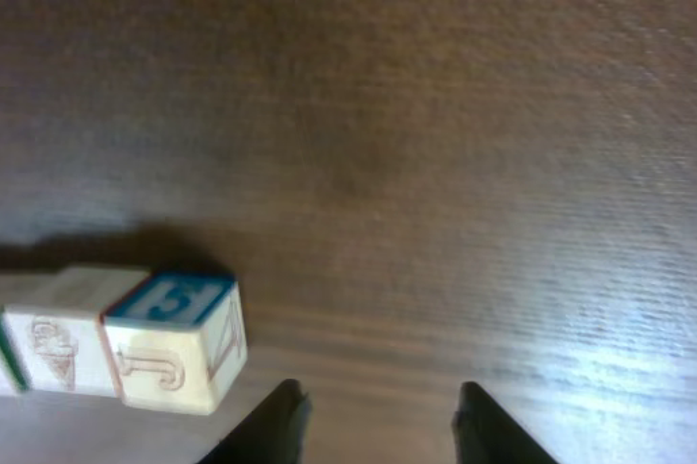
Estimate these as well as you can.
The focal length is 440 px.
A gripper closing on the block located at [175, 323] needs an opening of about 4 cm.
